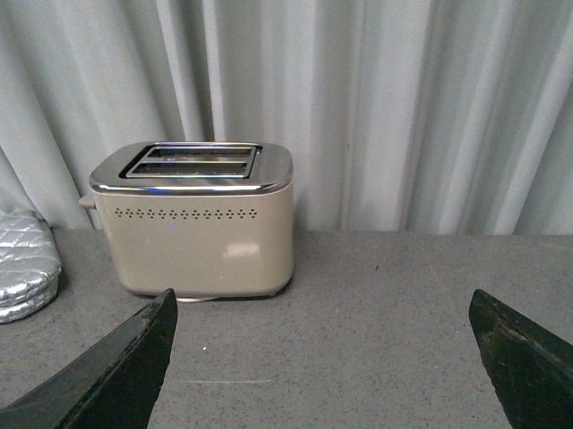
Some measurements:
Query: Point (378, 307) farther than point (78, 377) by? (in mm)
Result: Approximately 427 mm.
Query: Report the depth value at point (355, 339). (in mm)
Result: Close to 443 mm.
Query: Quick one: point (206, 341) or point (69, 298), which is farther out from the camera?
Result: Point (69, 298) is farther.
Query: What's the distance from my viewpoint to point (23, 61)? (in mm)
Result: The depth is 540 mm.
